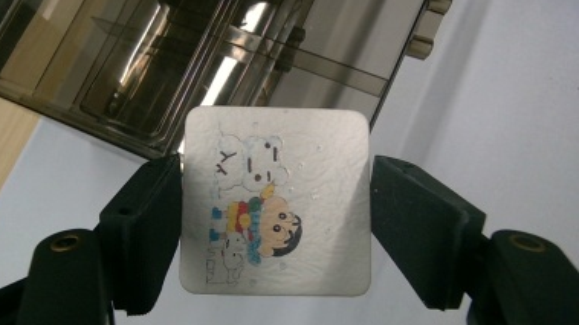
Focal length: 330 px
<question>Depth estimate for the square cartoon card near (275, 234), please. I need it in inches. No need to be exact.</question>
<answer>roughly 4 in</answer>
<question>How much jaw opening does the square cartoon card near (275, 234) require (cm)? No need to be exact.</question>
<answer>roughly 6 cm</answer>
